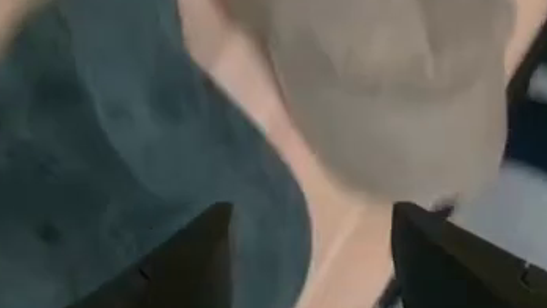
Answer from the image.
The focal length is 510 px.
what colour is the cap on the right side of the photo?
it's a greyish beige.
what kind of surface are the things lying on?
a light, pinkish tan surface
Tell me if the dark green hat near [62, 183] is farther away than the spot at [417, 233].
Yep
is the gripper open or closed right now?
it's open
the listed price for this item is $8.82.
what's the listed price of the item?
$8.82
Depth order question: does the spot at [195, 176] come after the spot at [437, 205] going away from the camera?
Nope
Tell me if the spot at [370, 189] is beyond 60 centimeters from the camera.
Nope
